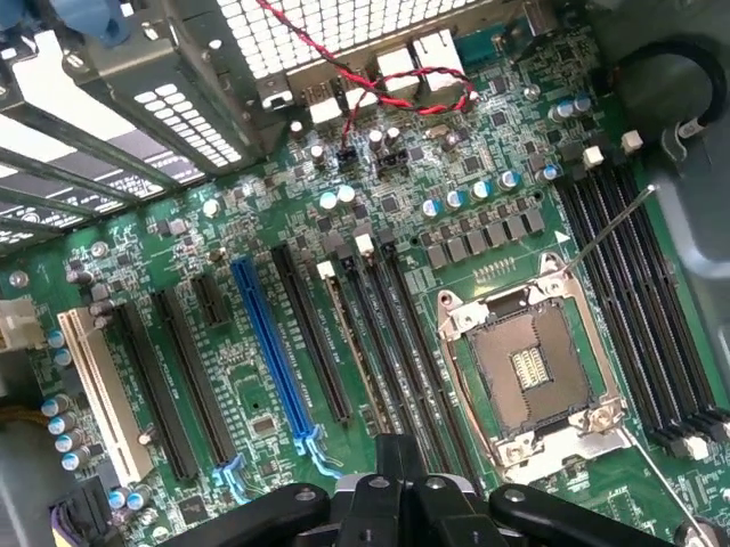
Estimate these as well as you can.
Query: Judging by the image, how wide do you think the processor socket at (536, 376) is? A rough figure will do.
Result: 8 cm
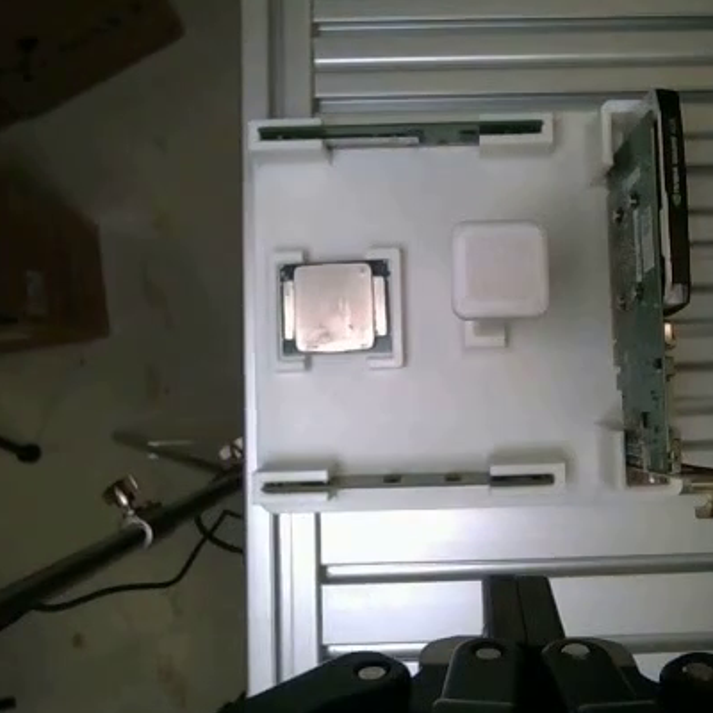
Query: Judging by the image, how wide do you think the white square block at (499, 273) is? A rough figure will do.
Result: 3 cm
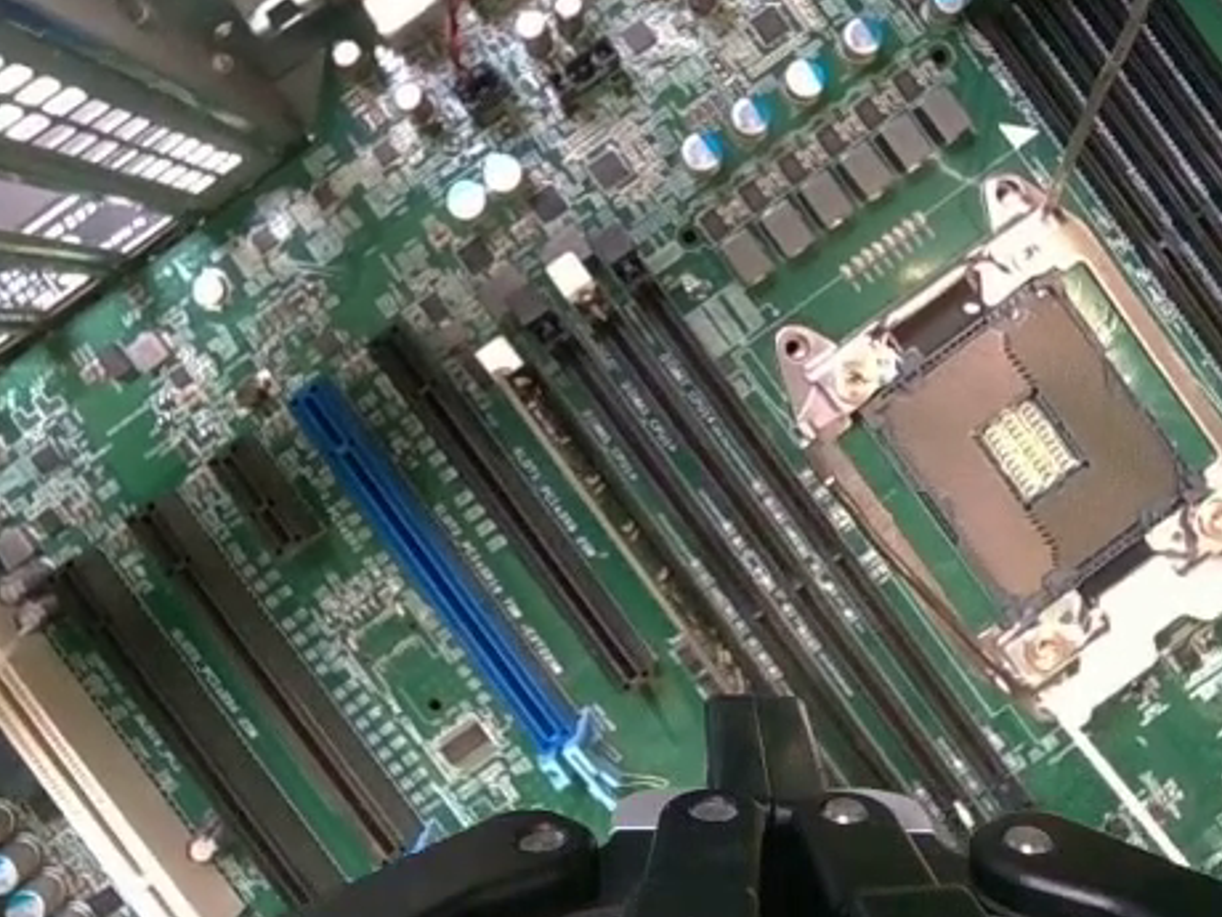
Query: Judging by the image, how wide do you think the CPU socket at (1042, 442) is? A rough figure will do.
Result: 8 cm
